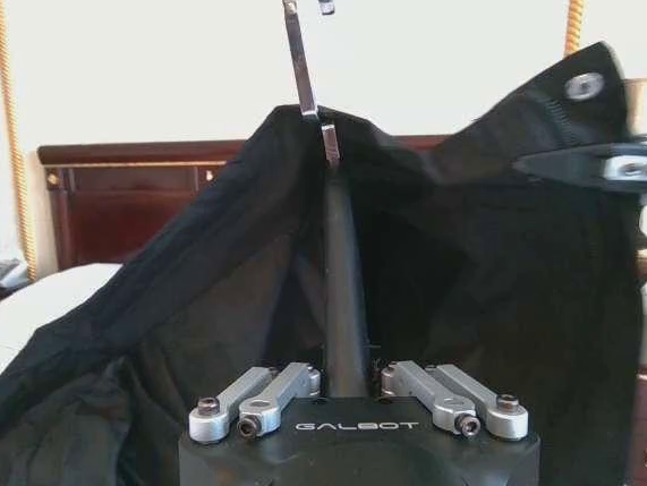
proximity winner the spot at (402, 54) vs the spot at (22, 54): spot at (402, 54)
proximity winner the spot at (460, 13) vs the spot at (94, 224): spot at (460, 13)
estimated depth of the spot at (87, 93) (meters): 1.95
the spot at (103, 240) depth estimate (meters): 2.01
depth of the spot at (44, 163) (meters): 1.96
